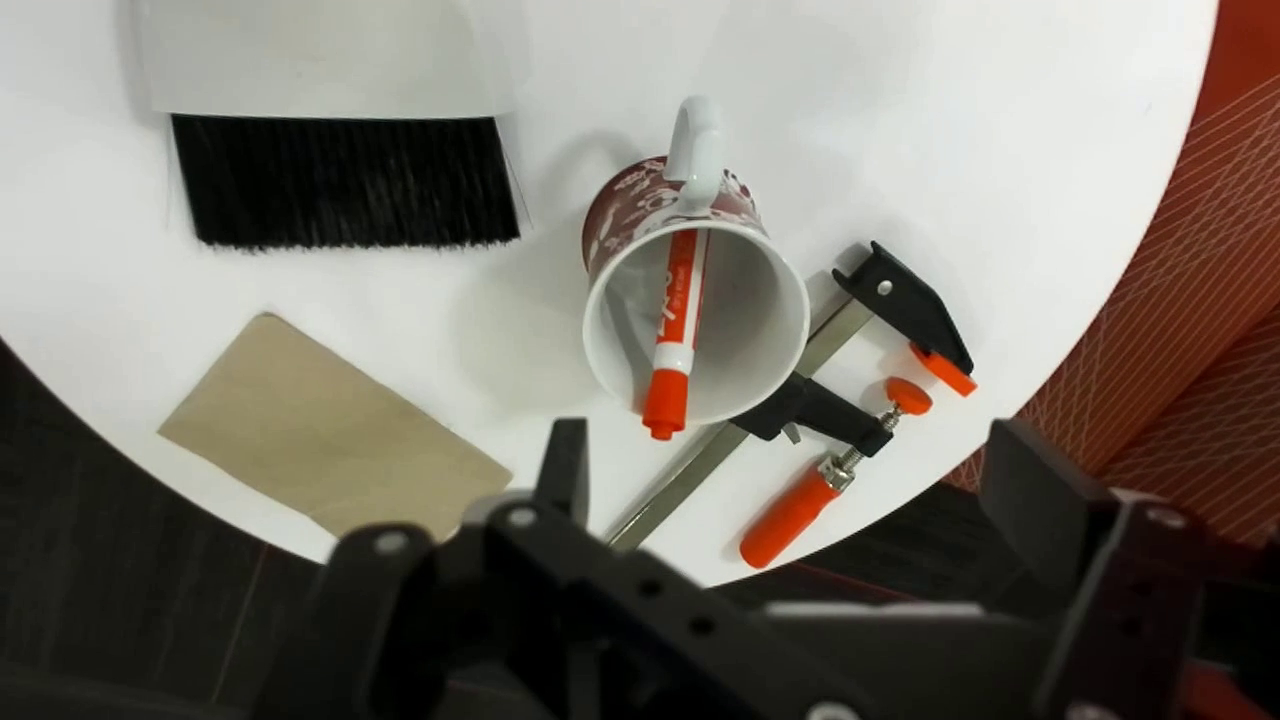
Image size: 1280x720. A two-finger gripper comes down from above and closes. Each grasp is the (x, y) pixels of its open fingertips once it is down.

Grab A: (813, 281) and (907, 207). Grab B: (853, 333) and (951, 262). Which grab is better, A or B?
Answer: B

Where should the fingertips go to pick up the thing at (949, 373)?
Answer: [[883, 342], [954, 281]]

